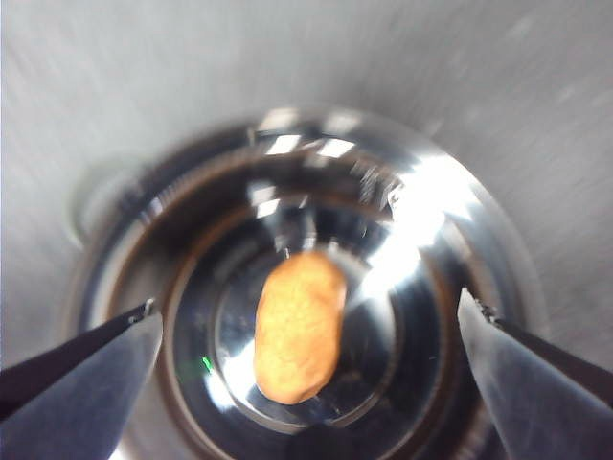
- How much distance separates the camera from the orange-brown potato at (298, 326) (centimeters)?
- approximately 24.2 centimeters
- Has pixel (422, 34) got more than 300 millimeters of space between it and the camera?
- yes
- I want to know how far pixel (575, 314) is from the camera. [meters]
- approximately 0.336 meters
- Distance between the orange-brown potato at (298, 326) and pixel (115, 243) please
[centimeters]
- approximately 11.1 centimeters
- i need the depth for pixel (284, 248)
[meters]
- approximately 0.322 meters
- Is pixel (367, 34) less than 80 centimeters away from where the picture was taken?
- yes
